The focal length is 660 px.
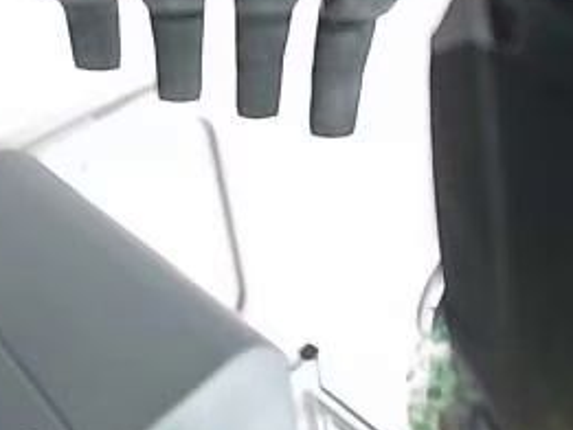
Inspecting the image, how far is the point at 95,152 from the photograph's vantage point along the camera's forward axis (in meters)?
0.735

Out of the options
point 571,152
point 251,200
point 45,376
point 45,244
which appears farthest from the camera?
point 251,200

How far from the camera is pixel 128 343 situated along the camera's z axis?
43.4 centimetres

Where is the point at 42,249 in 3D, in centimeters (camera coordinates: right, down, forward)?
(-19.3, 2.7, 51.7)

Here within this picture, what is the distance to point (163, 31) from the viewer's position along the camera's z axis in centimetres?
12.4

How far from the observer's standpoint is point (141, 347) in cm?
43.2

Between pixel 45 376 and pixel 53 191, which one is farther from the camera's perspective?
pixel 53 191

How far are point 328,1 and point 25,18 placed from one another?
22.50 inches

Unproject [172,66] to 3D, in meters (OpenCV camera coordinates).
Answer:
(-0.023, -0.031, 0.135)

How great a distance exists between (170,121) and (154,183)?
0.079m

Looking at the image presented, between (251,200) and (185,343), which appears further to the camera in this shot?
(251,200)

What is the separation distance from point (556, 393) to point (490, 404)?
0.037ft

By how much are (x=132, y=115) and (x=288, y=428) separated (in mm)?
420

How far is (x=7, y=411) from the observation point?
395 millimetres

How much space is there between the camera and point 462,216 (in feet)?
0.232

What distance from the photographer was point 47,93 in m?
0.668

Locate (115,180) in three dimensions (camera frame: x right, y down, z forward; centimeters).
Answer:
(-20.0, -4.0, 76.7)

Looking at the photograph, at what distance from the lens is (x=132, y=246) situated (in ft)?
1.689

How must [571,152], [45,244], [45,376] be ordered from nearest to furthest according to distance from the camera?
[571,152] → [45,376] → [45,244]

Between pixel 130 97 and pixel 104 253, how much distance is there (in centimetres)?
29.0

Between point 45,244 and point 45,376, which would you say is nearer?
point 45,376

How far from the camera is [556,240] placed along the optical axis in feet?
0.204
